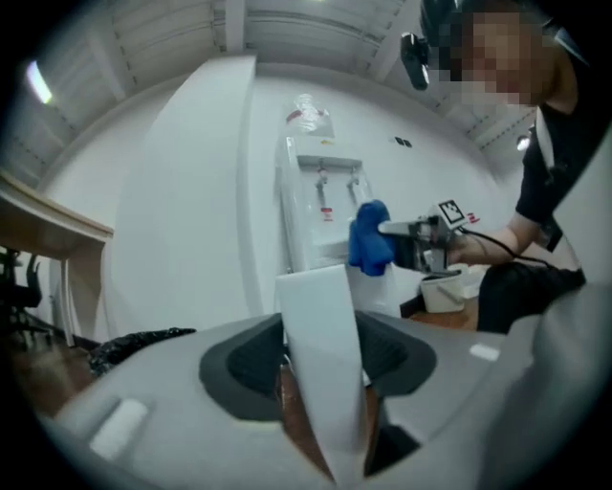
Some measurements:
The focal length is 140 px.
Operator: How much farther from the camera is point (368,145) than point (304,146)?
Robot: Looks like 51.7 centimeters.
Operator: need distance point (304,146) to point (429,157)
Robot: Just about 161.1 centimeters.
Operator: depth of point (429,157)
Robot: Point (429,157) sits about 115.0 centimeters away.
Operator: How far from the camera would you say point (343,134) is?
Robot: Point (343,134) sits about 90.6 centimeters away.
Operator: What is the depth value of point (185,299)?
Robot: The depth is 30.2 centimeters.
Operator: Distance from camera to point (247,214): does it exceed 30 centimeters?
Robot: yes
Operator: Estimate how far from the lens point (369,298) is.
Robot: I'd estimate 46.0 centimeters.
